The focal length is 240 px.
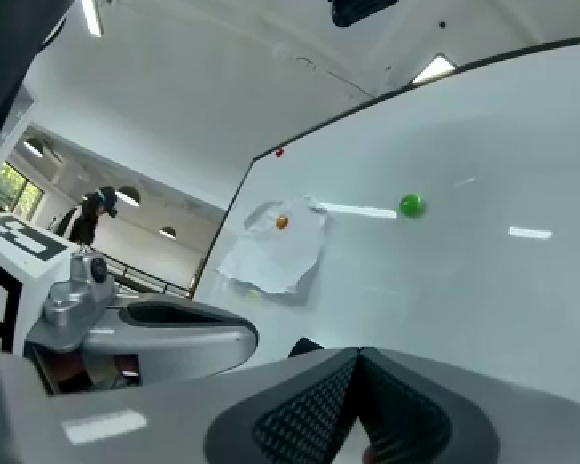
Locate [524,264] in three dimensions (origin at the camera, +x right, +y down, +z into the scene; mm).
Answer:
(209, 32, 152)

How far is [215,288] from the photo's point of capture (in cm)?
62.3

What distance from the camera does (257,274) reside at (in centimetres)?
47.0

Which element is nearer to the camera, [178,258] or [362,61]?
[362,61]

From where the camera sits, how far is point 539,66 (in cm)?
19.4

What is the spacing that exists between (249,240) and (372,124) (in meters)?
0.368

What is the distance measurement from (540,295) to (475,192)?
0.137 m

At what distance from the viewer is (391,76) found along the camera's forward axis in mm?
2065

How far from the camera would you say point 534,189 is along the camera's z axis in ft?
0.543

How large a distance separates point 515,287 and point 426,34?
2471mm

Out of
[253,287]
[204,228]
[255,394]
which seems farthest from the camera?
[204,228]

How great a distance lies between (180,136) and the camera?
9.953ft

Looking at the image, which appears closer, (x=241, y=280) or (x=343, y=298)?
(x=343, y=298)

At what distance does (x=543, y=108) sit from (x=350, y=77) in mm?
2645

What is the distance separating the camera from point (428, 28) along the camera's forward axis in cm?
148.2

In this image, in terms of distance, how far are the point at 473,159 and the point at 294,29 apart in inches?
107.53

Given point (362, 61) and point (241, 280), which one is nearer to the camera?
point (241, 280)

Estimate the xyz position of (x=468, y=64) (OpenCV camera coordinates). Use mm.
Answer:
(305, -316, 307)

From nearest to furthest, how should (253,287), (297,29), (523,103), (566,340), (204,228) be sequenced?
1. (566,340)
2. (523,103)
3. (253,287)
4. (297,29)
5. (204,228)

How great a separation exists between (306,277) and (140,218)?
5.010 metres

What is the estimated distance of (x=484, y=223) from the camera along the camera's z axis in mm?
199

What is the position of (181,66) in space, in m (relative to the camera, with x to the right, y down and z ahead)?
(-1.329, -1.838, 2.485)

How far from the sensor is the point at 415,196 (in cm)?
27.9
